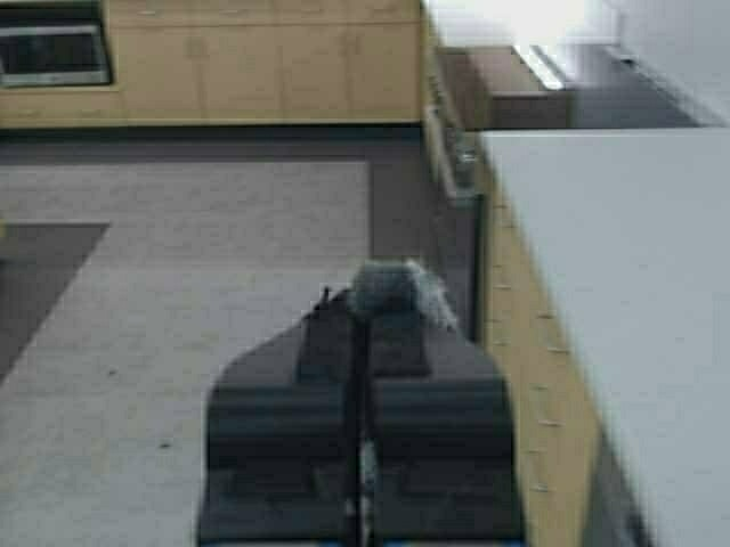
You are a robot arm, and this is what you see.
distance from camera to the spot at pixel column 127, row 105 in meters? 3.68 m.
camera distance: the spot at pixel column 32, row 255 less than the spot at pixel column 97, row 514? No.
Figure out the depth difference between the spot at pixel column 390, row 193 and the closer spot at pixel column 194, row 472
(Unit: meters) 1.36 m.
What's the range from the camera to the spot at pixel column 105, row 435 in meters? 1.92 m.
